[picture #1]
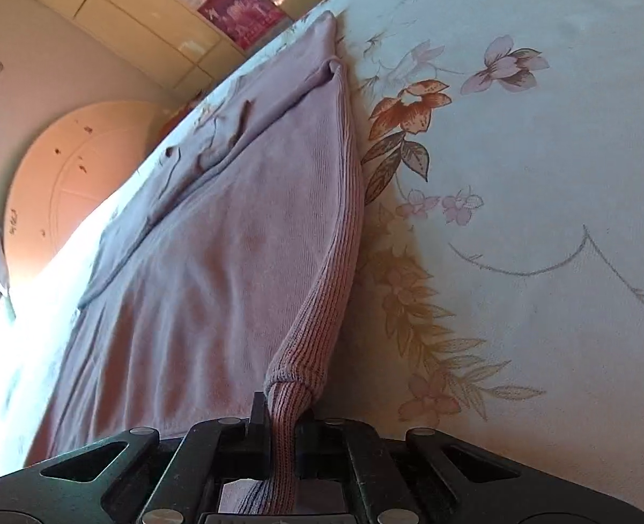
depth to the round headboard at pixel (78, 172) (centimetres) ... 161.2
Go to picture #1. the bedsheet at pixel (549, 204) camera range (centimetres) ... 13.5
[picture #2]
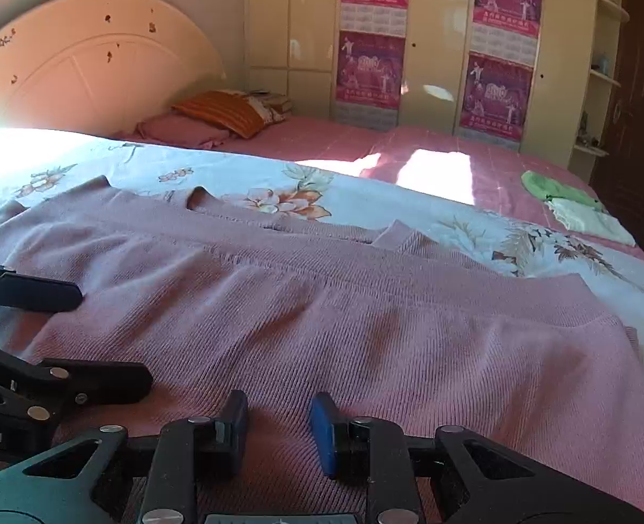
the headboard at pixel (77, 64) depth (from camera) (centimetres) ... 109.3
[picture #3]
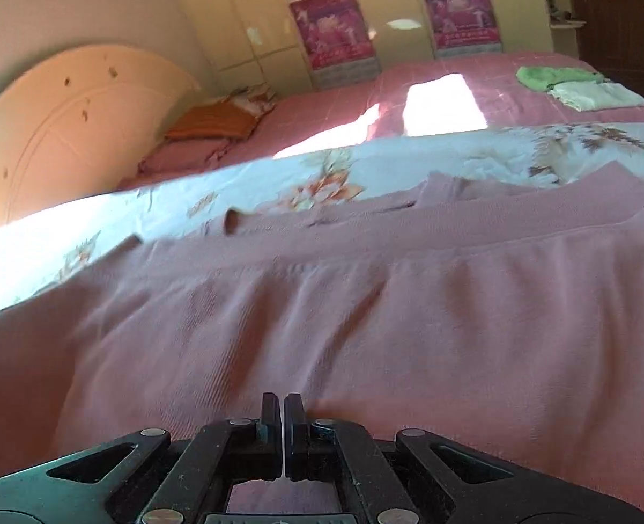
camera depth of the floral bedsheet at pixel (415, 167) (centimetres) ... 31.3
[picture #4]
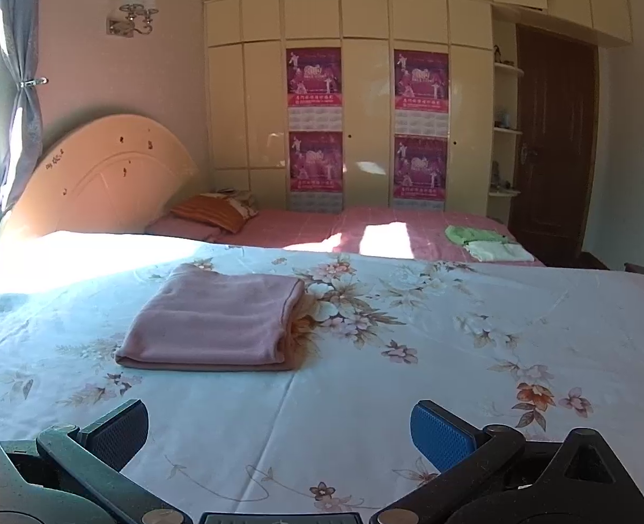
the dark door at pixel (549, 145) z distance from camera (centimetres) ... 296.5
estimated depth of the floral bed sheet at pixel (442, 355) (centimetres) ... 53.4
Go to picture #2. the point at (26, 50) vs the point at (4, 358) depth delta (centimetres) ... 76.1
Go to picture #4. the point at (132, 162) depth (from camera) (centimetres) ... 177.7
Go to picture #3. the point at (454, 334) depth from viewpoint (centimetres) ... 17.9
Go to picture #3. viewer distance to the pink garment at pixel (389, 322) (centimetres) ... 19.7
